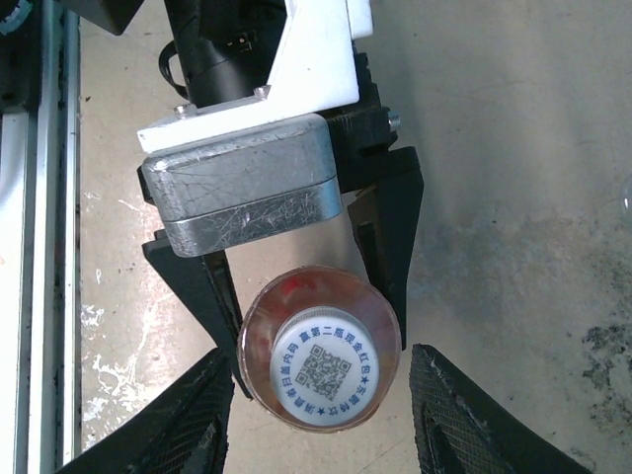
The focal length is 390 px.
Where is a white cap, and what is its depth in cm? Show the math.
Location: (326, 362)
Edges: (324, 306), (324, 426)
Size in the image = 426 - 306 = 120 px
True size ≈ 3.6 cm
Distance from the camera = focal length * true size / size in the image = 390 * 3.6 / 120 = 11.7 cm
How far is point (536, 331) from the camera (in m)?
0.287
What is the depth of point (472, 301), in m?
0.292
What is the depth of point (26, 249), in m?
0.303
